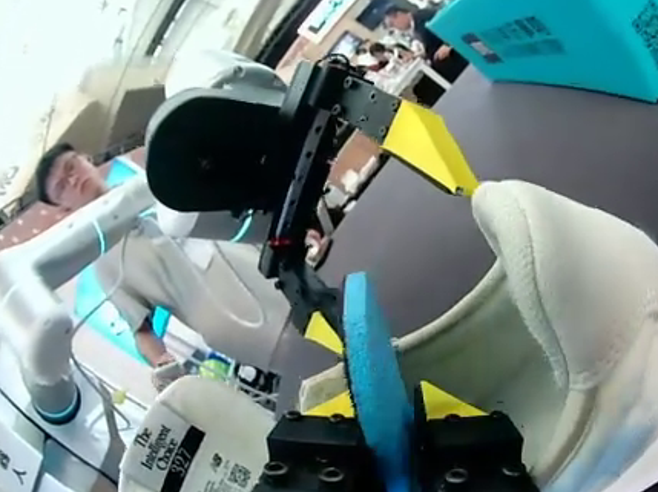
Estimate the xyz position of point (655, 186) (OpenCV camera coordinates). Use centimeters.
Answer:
(18.1, -4.0, 11.0)

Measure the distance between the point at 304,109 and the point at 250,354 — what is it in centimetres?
85.4

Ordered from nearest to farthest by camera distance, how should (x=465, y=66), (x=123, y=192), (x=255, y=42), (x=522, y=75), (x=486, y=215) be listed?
(x=486, y=215) → (x=522, y=75) → (x=123, y=192) → (x=465, y=66) → (x=255, y=42)

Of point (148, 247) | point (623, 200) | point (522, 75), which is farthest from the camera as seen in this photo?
point (148, 247)

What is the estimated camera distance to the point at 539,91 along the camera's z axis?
0.928 ft

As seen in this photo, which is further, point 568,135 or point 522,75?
point 522,75

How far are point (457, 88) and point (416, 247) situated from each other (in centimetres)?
43.4

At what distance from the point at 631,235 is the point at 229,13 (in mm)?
7131

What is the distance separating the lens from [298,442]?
0.070m

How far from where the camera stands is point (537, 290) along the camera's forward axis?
2.11 inches

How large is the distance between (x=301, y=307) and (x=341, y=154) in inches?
97.84

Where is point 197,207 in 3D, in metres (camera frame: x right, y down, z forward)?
(-0.077, -0.022, 0.175)

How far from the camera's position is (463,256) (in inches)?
10.53

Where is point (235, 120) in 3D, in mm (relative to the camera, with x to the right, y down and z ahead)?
(-52, -66, 159)

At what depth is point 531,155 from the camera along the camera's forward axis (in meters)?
0.245

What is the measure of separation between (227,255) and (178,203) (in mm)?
710

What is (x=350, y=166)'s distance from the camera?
2560 millimetres

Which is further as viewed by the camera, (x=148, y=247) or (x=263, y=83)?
(x=148, y=247)

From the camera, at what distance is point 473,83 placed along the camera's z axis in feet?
1.691

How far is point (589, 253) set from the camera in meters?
0.051

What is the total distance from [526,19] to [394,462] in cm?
31.2

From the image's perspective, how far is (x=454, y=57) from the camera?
86.07 inches

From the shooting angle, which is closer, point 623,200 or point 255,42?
point 623,200
